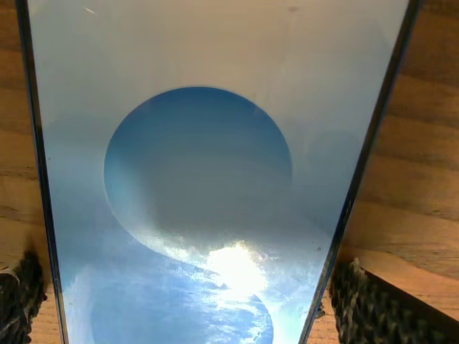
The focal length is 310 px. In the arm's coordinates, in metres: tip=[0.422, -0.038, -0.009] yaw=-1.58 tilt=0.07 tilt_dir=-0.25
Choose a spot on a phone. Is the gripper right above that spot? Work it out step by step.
Phone: pixel (208, 100)
Spot straight below the gripper: (185, 282)
Gap right in the picture ≈ 0.004 m
Gap up in the picture ≈ 0.056 m
Picture right, in the arm's axes = (cos(yaw), sin(yaw)) = (cos(-1.58), sin(-1.58)) = (-0.009, -1.000)
Picture up, in the arm's axes = (-sin(yaw), cos(yaw)) = (1.000, -0.009)
Move = gap right · picture right + gap up · picture up = 0.004 · (-0.009, -1.000) + 0.056 · (1.000, -0.009) = (0.056, -0.005) m
Target = tip + move = (0.422, -0.038) + (0.056, -0.005) = (0.478, -0.043) m
Distance to move = √(0.056² + (-0.005)²) = 0.056 m
Lined up (within 0.02 m)? 0.056 ≥ 0.02, so no
